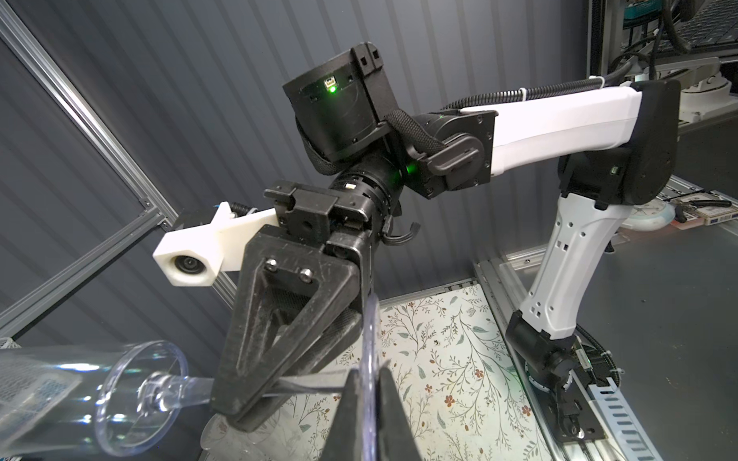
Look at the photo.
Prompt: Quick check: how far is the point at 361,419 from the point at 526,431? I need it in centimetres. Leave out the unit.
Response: 52.4

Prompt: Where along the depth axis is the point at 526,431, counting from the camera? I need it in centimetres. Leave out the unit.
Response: 44.2

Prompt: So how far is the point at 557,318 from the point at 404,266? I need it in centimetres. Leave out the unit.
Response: 42.2

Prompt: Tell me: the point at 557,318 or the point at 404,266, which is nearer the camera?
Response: point at 557,318

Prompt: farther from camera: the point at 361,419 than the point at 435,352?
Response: No.

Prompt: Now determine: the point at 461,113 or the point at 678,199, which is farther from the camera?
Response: point at 678,199

